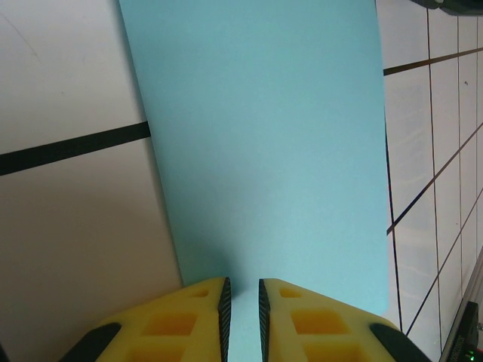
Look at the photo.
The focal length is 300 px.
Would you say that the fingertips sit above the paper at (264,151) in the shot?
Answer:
no
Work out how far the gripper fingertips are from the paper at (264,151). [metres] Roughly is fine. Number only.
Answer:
0.05
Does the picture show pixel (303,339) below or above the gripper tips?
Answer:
below
